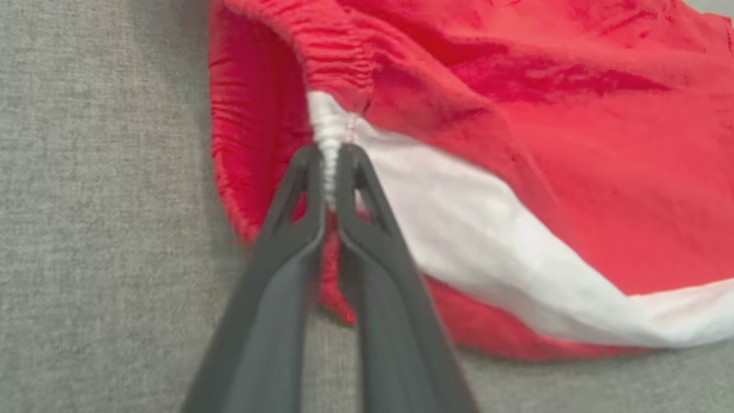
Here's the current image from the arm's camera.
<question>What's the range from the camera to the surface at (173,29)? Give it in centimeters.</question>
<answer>It's 14.1 centimeters away.</answer>
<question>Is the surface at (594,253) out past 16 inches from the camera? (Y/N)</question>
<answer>N.</answer>
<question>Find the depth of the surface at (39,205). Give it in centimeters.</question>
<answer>I'd say 10.5 centimeters.</answer>
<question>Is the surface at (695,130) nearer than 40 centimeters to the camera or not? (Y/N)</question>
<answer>Y.</answer>
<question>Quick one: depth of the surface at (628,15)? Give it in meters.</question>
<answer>Looks like 0.234 meters.</answer>
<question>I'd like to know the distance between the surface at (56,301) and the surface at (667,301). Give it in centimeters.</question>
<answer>approx 17.6 centimeters</answer>
